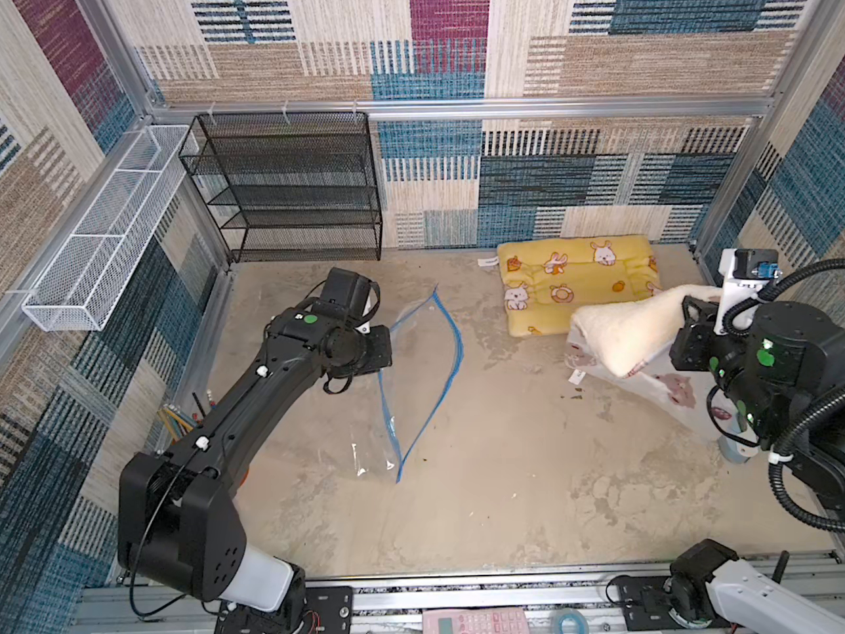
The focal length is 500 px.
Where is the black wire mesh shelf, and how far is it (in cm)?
(281, 187), 110.8 cm
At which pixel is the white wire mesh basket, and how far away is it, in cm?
(84, 284), 71.8 cm
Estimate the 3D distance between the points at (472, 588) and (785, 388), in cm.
57.6
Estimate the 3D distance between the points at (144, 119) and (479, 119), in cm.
63.3
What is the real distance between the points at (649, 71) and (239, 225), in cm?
93.2
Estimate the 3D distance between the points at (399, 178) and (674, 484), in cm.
81.5
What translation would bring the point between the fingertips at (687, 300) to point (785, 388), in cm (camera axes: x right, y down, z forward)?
-1.2, 7.5, -19.8
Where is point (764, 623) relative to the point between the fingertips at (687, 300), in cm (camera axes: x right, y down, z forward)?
6.2, 37.0, -5.5
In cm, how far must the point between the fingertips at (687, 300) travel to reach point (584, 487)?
41.0
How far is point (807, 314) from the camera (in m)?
0.426
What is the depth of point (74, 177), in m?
0.770
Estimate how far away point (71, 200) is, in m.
0.763
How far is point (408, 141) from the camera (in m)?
1.034
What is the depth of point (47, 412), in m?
0.713
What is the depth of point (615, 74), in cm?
92.5
